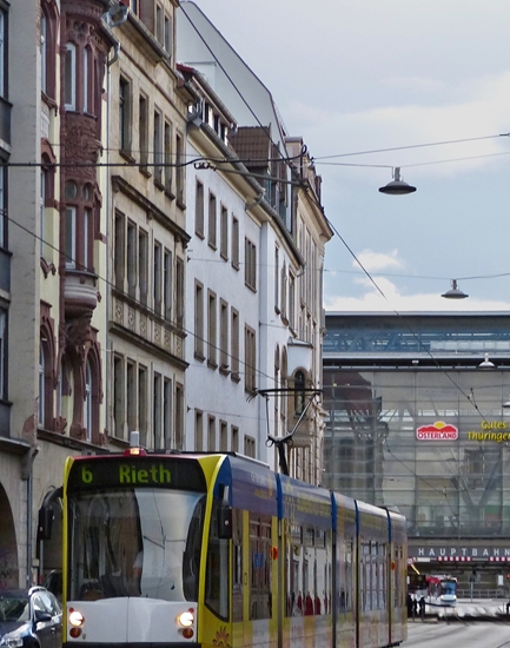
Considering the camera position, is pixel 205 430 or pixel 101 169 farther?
pixel 205 430

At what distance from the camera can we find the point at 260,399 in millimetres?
64011

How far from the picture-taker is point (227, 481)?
21816mm

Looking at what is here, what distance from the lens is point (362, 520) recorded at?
3356 centimetres

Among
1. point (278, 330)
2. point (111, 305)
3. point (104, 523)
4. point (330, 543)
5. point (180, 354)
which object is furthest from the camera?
point (278, 330)

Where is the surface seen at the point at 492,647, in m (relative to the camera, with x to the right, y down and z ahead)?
(5.83, 7.93, 44.82)

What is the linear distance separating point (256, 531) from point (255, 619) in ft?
3.66

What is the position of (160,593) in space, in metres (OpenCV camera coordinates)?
(-1.08, 3.08, 20.91)

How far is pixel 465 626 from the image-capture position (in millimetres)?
69657

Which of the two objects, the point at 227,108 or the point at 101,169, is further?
the point at 227,108

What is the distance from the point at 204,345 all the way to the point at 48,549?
51.9 ft

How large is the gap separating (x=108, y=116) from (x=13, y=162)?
6775 millimetres

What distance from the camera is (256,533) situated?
2348 centimetres

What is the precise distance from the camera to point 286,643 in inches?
1004

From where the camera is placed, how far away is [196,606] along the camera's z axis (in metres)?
20.9

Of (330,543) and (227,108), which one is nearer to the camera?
(330,543)

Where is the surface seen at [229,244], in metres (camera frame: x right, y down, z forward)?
(-0.84, -2.58, 59.30)

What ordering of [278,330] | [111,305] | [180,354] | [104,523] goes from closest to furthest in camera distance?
[104,523] < [111,305] < [180,354] < [278,330]

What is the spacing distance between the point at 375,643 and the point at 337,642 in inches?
204

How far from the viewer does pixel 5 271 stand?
36460 mm

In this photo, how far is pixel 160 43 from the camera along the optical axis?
49.9m

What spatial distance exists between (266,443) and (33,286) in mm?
27956

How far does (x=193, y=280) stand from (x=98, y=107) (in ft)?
42.8
